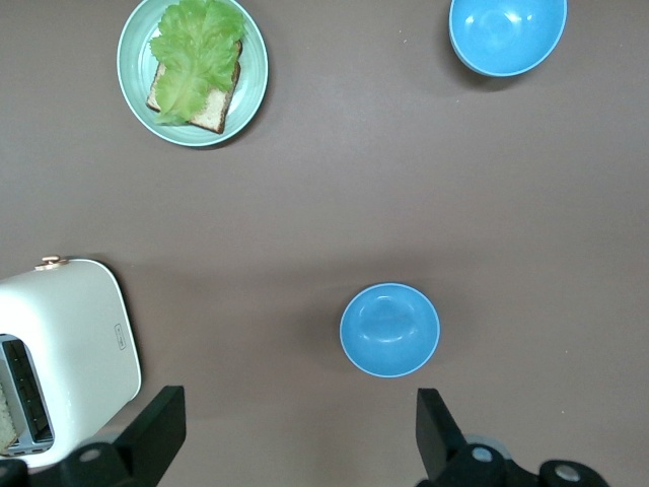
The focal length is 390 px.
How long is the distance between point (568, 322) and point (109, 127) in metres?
0.712

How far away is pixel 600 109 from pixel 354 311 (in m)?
0.425

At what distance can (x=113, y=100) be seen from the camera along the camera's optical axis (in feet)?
1.769

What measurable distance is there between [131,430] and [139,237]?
1.671ft

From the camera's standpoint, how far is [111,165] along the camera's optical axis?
0.555 meters

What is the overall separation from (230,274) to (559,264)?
470mm

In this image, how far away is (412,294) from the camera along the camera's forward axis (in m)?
0.548

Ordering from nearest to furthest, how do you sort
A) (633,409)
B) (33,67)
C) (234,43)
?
(234,43) → (33,67) → (633,409)

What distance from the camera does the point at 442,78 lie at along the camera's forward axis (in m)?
0.516

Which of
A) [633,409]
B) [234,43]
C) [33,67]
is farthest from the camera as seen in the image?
[633,409]

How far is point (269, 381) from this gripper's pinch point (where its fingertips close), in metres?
0.469

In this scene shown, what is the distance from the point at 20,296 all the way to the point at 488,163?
23.32 inches

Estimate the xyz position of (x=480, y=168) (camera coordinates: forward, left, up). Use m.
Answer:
(0.534, -0.208, 0.108)

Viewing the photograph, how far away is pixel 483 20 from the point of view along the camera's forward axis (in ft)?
1.627

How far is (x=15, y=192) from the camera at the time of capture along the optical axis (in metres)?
0.568

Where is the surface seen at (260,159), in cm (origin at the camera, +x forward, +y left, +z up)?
(54.5, 9.4, 12.2)

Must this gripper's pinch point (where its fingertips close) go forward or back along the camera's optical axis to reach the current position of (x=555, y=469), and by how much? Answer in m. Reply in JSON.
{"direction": "back", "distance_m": 0.067}

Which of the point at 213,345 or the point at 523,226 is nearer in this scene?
the point at 523,226

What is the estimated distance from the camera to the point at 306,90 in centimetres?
52.6

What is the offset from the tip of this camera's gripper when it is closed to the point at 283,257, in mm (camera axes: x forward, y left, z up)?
(404, 53, 49)

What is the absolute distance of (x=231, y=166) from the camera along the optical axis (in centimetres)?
54.8

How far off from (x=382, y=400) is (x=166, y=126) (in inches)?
19.89

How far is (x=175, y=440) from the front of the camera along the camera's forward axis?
0.468ft

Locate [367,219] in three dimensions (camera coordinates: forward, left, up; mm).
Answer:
(553, -56, 40)

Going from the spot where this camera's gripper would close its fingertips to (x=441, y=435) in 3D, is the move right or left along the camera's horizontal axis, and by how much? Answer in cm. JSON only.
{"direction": "right", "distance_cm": 4.4}

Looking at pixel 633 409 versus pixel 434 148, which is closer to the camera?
pixel 434 148
